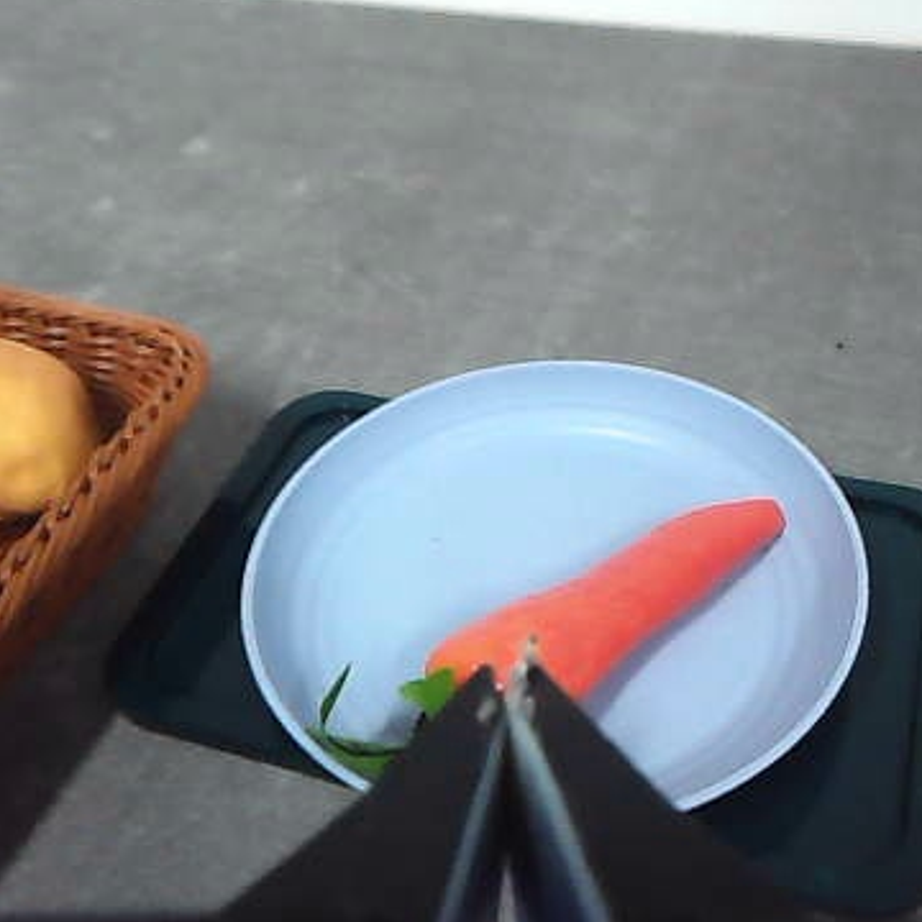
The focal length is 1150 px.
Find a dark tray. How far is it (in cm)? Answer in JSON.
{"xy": [897, 710], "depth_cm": 35.1}
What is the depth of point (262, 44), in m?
0.728
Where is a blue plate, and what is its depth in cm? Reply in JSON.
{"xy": [413, 505], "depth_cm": 41.2}
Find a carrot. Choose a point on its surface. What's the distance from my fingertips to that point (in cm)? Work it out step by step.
Where the fingertips would meet: pixel (516, 750), depth ≈ 12.3 cm
Carrot: pixel (613, 600), depth ≈ 34.5 cm
Forward = object depth - fingertip depth = 34.5 - 12.3 = 22.2 cm
Right of the fingertips ≈ 3.1 cm
Down from the fingertips ≈ 0.9 cm
Total distance = √(forward² + right² + down²) = √(22.2² + 3.1² + 0.9²) = 22.4 cm
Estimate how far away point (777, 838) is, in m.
0.323
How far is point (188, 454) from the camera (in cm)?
46.0
